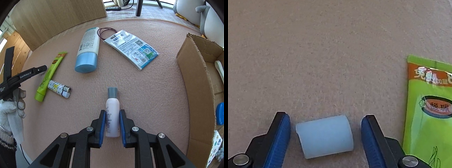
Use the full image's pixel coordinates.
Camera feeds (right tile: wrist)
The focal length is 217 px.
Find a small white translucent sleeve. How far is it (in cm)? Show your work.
Location: (324, 137)
Edge pixels: (300, 141), (352, 131)
Span in the image = √((352 - 300)² + (141 - 131)²) = 53 px
Physical span ≈ 2.9 cm
Distance from the camera = focal length × physical span / span in the image = 217 × 2.9 / 53 = 11.9 cm
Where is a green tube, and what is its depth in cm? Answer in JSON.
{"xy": [435, 121], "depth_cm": 12.0}
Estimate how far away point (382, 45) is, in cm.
15.7
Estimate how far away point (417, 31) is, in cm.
16.6
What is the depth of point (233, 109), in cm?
12.8
